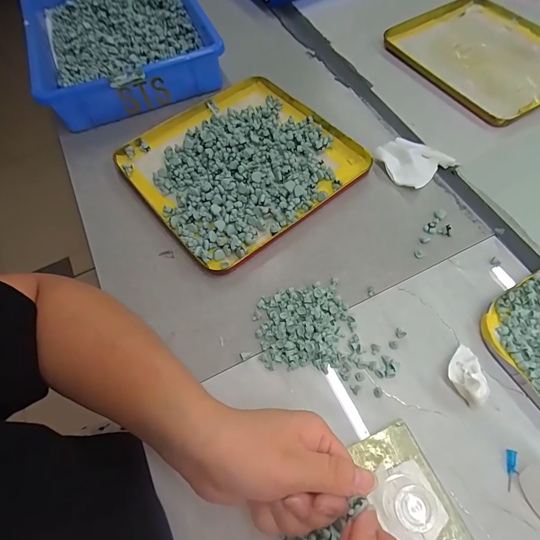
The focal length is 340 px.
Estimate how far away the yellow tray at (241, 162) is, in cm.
42.7
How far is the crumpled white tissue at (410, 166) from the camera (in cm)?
41.3
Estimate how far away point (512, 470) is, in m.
0.264
